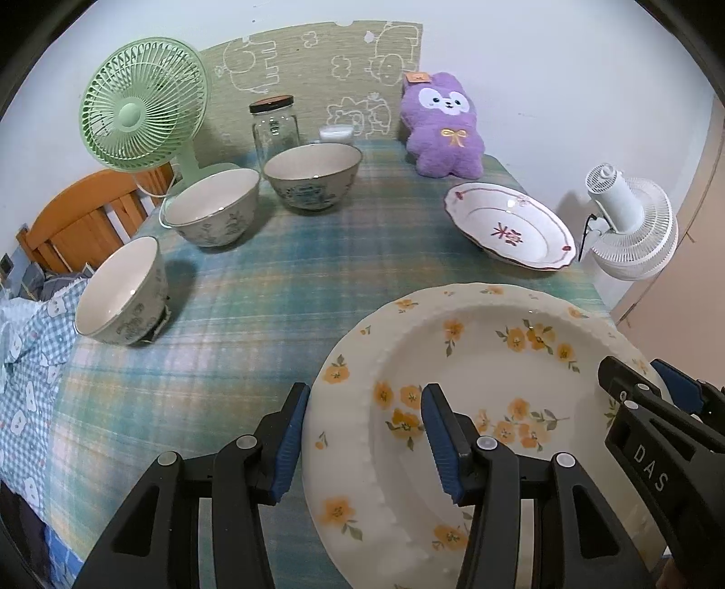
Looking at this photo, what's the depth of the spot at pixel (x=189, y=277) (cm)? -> Approximately 28.4 centimeters.
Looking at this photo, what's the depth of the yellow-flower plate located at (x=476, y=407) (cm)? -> Approximately 14.4 centimeters.
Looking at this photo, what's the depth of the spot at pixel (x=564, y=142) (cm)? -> Approximately 44.1 centimeters.
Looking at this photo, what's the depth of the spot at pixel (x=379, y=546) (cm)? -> Approximately 6.7 centimeters.
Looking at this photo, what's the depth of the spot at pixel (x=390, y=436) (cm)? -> Approximately 11.4 centimeters.
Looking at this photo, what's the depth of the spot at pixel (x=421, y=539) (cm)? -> Approximately 7.4 centimeters.
